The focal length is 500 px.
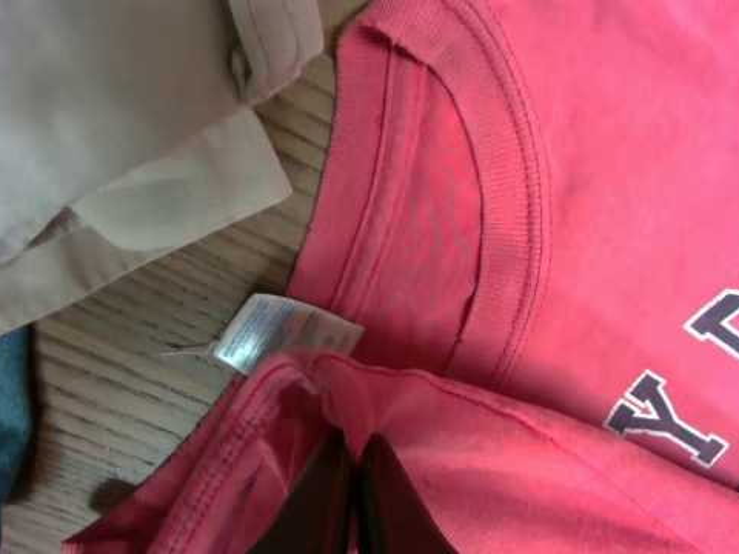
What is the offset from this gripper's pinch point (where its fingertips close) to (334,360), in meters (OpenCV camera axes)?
(-0.008, -0.008, 0.058)

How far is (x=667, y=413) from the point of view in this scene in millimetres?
172

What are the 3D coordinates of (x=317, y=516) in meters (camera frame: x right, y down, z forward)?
(-0.006, 0.030, 0.062)

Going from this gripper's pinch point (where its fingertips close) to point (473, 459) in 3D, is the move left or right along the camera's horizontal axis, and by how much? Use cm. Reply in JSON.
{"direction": "right", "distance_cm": 3.6}

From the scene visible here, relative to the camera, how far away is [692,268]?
0.162 m

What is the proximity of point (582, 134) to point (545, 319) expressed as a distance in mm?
58

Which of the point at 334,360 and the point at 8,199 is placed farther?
the point at 334,360

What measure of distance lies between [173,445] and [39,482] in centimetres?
4.5

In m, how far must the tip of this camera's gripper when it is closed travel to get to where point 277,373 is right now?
0.049

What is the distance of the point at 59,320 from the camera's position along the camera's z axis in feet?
0.484

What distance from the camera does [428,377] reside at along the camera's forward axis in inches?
6.18

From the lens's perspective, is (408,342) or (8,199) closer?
(8,199)

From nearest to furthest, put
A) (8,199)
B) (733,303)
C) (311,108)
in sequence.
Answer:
(8,199) < (311,108) < (733,303)

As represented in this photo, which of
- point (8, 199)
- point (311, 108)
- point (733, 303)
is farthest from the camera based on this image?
point (733, 303)

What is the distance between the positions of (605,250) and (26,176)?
152 millimetres

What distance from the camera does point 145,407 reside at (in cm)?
15.6

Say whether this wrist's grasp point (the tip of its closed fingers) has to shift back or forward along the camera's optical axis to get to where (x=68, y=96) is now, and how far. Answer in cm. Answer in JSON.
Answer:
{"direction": "back", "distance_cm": 3.0}

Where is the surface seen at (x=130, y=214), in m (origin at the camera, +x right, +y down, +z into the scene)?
(-0.058, -0.015, 0.118)

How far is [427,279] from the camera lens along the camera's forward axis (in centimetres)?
15.6

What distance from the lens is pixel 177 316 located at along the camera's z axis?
5.95 inches

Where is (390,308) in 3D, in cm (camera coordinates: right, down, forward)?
(0.6, 1.0, 15.6)

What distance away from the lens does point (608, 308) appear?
0.163 metres

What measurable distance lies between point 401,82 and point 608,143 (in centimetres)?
6.6

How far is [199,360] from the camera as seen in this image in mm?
155

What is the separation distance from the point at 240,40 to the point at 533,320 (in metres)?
0.123

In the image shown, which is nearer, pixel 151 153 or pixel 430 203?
pixel 151 153

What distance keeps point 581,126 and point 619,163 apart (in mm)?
17
